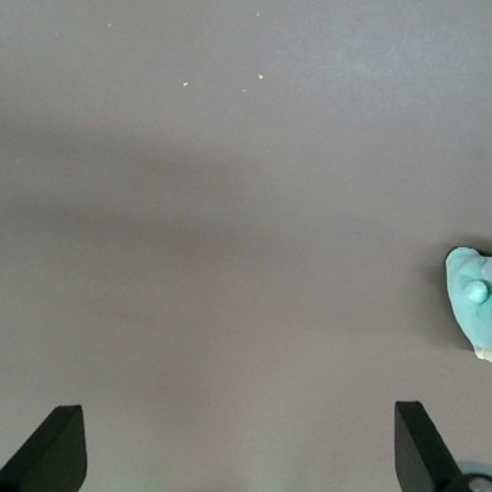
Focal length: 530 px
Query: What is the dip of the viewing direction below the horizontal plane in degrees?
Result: 73
